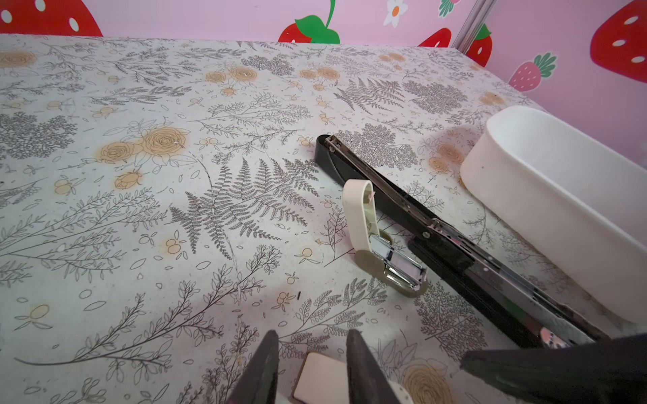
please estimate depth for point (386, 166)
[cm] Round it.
29cm

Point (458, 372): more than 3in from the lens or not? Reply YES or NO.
YES

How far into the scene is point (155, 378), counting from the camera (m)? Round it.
0.13m

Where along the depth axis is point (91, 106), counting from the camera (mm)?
250mm

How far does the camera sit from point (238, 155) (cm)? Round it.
25cm

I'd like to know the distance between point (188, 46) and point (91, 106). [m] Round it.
0.18m

